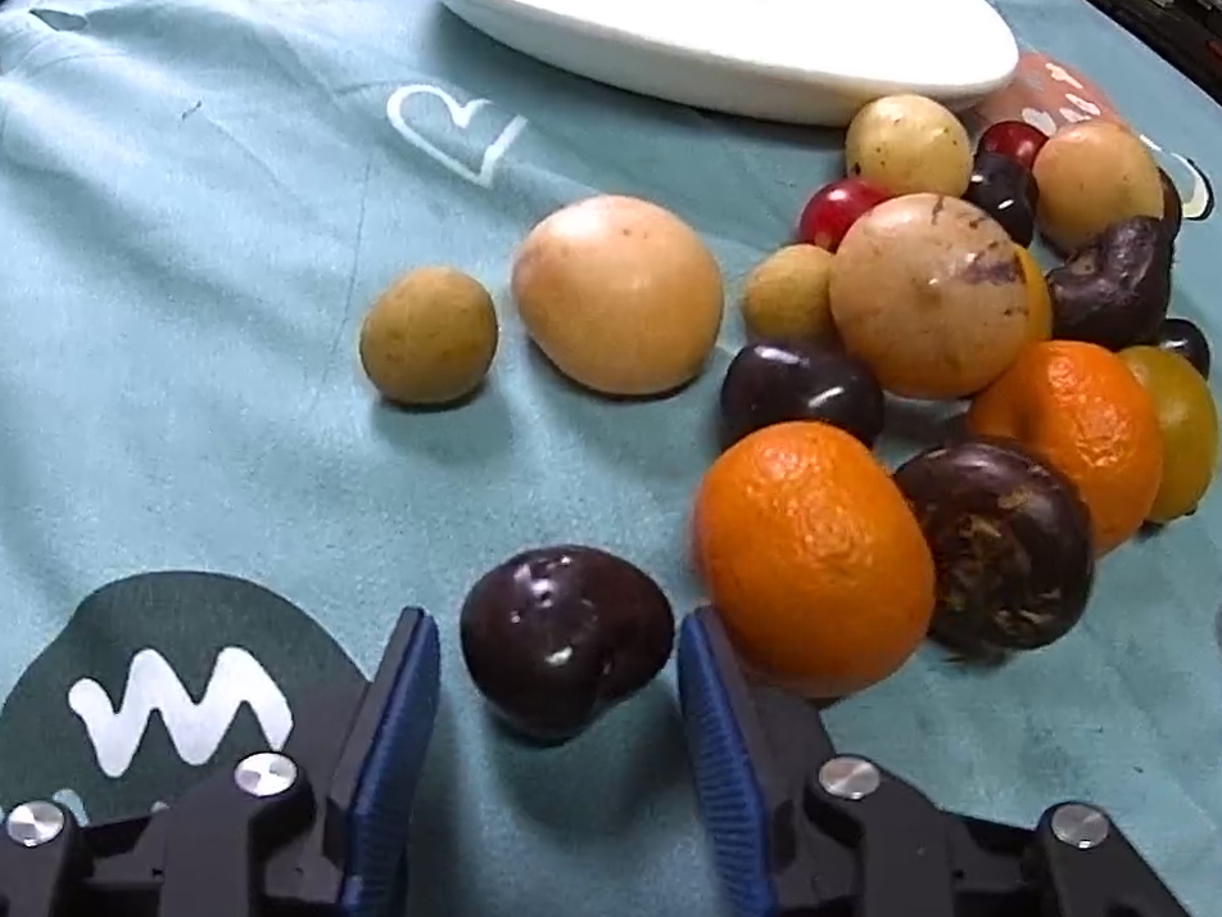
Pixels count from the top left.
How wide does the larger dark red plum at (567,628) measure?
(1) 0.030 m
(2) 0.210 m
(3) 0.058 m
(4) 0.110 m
1
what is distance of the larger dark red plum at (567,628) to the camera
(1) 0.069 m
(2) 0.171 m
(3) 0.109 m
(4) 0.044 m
3
